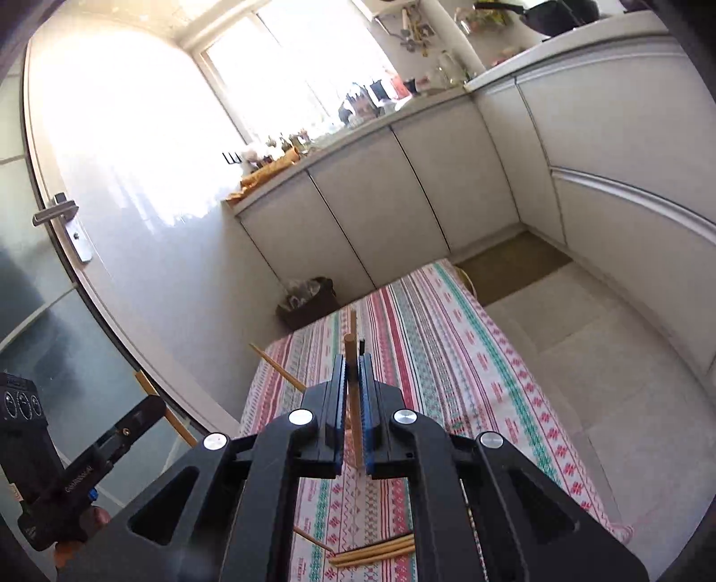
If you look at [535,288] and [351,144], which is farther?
[351,144]

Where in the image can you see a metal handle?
(56, 211)

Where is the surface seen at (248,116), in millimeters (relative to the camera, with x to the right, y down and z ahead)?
(-717, -1236, 1500)

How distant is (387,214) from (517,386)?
37.86 inches

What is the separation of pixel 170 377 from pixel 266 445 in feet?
1.80

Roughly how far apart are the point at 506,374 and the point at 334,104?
1.77 m

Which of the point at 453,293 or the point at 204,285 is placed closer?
the point at 453,293

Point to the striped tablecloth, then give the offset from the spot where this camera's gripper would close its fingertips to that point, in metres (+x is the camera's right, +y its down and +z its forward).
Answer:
(448, 358), offset (0.165, 0.073, 0.325)

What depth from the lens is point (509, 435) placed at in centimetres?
27.6

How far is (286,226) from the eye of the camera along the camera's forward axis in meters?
1.19

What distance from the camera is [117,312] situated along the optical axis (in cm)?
39.0

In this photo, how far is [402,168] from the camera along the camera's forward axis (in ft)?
3.46

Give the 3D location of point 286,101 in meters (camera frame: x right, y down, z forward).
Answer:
(-0.439, -1.285, 1.455)

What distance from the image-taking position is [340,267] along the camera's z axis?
128.3 centimetres

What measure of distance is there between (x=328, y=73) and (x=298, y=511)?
2.05 metres

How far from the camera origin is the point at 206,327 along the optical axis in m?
0.77

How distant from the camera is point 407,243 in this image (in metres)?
1.22

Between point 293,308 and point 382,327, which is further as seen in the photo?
point 293,308

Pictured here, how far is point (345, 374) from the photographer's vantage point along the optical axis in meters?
0.11

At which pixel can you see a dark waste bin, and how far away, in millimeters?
(313, 304), 1087 millimeters
